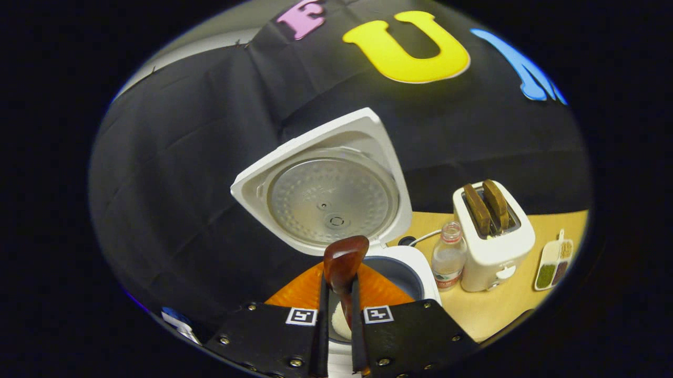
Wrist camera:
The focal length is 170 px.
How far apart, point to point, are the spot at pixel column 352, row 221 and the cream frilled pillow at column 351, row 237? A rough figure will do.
can't see any cream frilled pillow

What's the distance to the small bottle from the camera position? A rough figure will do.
21cm

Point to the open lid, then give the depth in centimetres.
column 326, row 202, 21cm

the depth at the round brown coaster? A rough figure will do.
not in this picture

